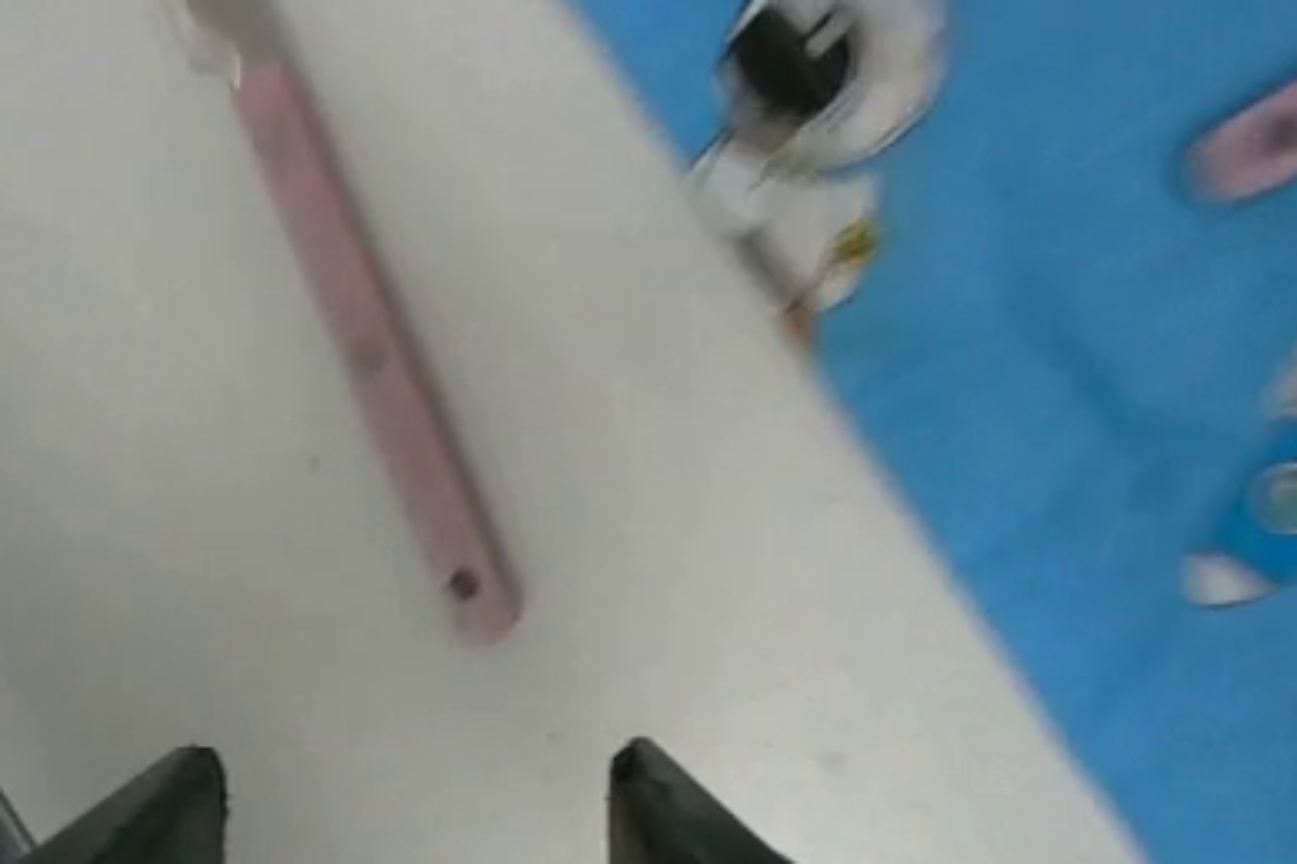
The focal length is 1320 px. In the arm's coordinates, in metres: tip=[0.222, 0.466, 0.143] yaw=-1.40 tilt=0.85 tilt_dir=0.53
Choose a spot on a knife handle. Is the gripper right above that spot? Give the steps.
Knife handle: pixel (301, 171)
Spot straight below the gripper: (636, 654)
Offset right in the picture ≈ -0.061 m
Offset up in the picture ≈ 0.089 m
Picture right, in the arm's axes = (cos(yaw), sin(yaw)) = (cos(-1.40), sin(-1.40)) = (0.170, -0.985)
Picture up, in the arm's axes = (-sin(yaw), cos(yaw)) = (0.985, 0.170)
Move = offset right × picture right + offset up × picture up = -0.061 × (0.170, -0.985) + 0.089 × (0.985, 0.170) = (0.077, 0.075) m
Goal = tip + move = (0.222, 0.466) + (0.077, 0.075) = (0.299, 0.541) m
Distance to move = √(0.077² + 0.075²) = 0.107 m
Lined up (within 0.02 m)? 0.107 ≥ 0.02, so no
